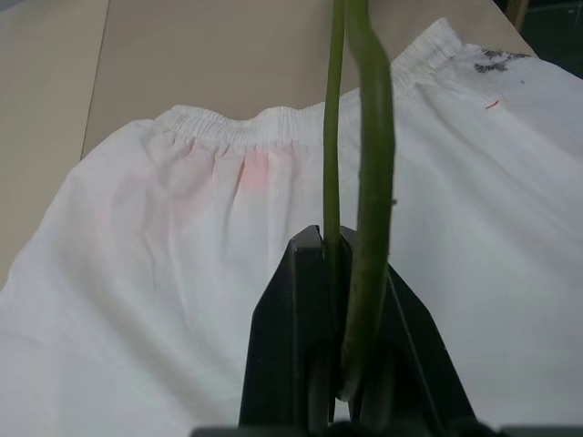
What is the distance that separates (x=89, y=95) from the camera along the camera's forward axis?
0.38 meters

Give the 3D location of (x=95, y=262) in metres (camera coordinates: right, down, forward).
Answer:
(-0.130, 0.029, 0.243)

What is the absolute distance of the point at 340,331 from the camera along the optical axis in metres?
0.07

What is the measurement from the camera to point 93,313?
0.730 feet

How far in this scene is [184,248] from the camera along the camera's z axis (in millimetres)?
232

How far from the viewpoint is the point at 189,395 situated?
0.19 m

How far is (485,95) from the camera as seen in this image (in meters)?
0.21

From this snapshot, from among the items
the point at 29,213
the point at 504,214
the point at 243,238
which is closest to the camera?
the point at 504,214

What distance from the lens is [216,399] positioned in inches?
7.21

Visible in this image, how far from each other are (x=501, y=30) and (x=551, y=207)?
0.15 m

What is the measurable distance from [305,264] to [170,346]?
159mm

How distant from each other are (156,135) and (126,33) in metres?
0.24

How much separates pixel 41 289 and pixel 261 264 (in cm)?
15.5

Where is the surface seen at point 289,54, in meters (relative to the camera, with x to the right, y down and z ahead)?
(0.001, -0.145, 0.312)

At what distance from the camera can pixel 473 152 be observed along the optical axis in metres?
0.20

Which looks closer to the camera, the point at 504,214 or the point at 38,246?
the point at 504,214

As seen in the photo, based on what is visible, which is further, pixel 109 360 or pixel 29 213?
pixel 29 213

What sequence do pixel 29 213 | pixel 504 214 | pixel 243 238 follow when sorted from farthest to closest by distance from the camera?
1. pixel 29 213
2. pixel 243 238
3. pixel 504 214

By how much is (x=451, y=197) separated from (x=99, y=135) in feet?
1.03

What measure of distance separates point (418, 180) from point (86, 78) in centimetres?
38.2

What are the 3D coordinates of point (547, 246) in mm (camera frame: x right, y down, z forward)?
(129, 13, 175)

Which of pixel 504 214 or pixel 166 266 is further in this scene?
pixel 166 266

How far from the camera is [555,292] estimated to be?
0.17 m
